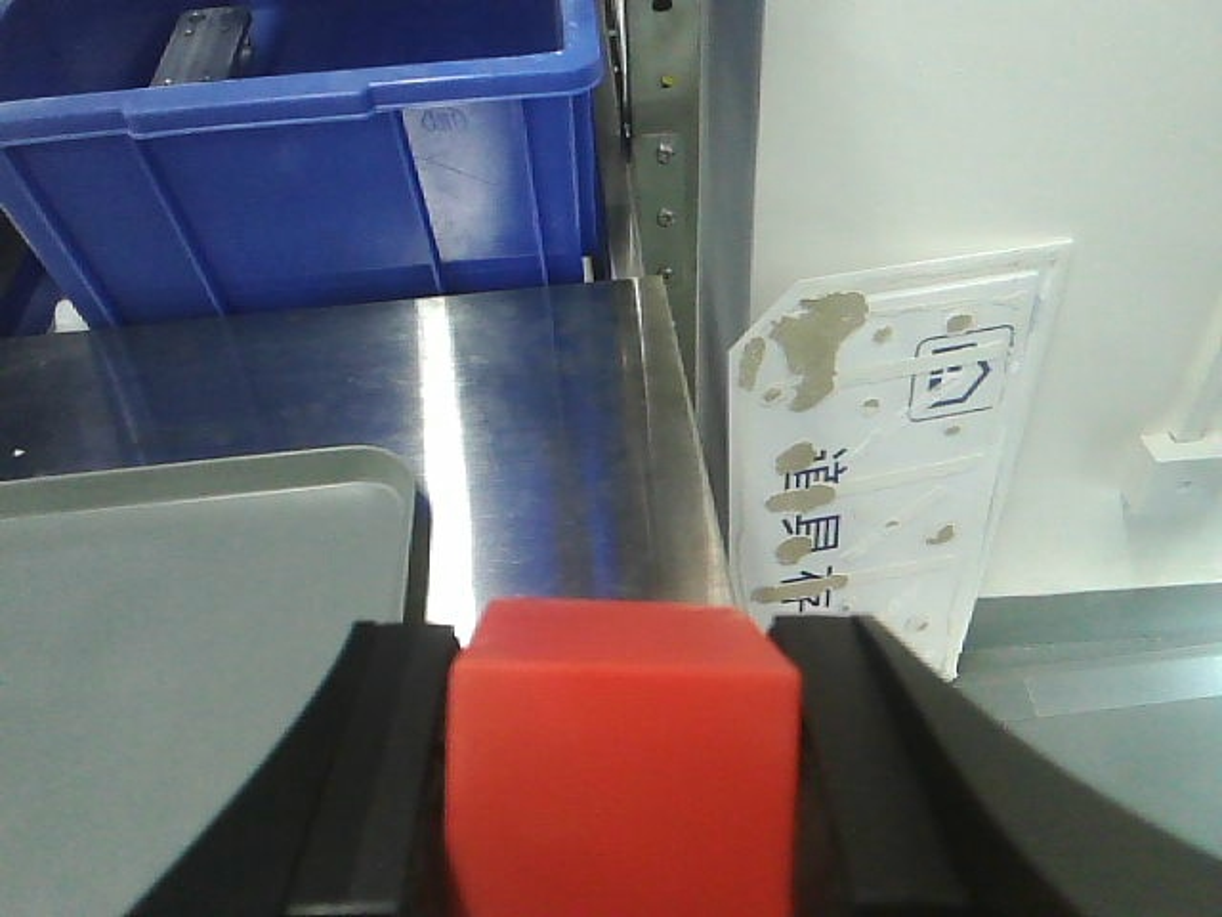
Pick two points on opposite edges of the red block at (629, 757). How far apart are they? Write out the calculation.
Physical span ≈ 3.2 cm
Endpoints: (447, 757), (800, 757)
Span in pixels = 800 - 447 = 353 px
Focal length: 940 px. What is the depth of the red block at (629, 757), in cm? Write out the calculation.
Distance from the camera = focal length · physical span / span in pixels = 940 · 3.2 / 353 = 8.5 cm
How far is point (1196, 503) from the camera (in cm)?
111.2
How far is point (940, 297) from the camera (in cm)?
86.1
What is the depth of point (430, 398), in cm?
49.0
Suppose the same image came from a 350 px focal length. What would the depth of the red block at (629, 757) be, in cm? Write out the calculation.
Distance from the camera = focal length · physical span / span in pixels = 350 · 3.2 / 353 = 3.2 cm
